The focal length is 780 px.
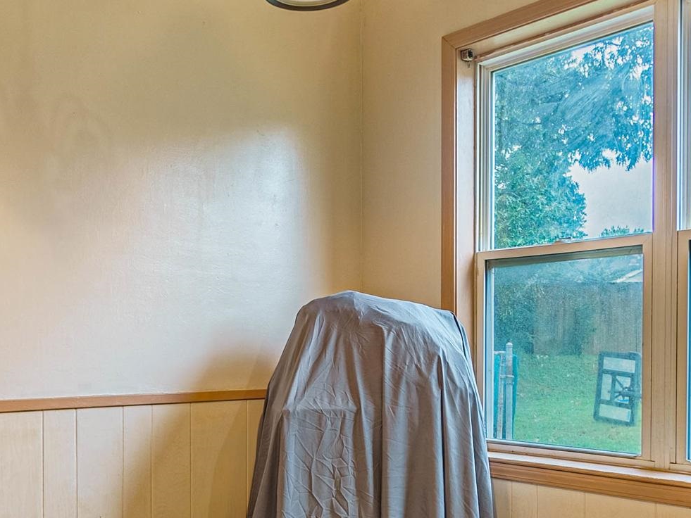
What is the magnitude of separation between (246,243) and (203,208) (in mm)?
225

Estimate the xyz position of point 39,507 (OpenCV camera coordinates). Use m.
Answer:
(-0.99, 0.81, 2.45)

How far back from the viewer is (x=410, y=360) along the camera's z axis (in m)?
2.67

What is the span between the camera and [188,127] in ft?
9.78

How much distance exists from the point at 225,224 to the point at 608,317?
147 cm

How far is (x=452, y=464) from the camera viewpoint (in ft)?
8.66

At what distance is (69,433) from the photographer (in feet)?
8.34

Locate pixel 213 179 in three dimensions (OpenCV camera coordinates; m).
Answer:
(-0.50, -0.28, 3.03)

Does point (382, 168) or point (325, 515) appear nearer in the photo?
point (325, 515)

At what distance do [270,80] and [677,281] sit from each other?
1.75 m

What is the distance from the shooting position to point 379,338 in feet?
8.79

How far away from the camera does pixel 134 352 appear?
274cm

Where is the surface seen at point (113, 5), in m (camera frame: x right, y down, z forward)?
(-0.80, -0.86, 2.83)

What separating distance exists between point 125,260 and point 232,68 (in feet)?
2.97

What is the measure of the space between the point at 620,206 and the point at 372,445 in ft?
4.00

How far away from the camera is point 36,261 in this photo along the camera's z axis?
8.34 feet

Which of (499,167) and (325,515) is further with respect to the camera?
(499,167)

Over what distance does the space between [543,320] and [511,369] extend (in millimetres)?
238

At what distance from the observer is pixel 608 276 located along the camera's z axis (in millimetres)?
2794

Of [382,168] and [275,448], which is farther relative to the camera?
[382,168]

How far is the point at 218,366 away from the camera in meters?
2.97
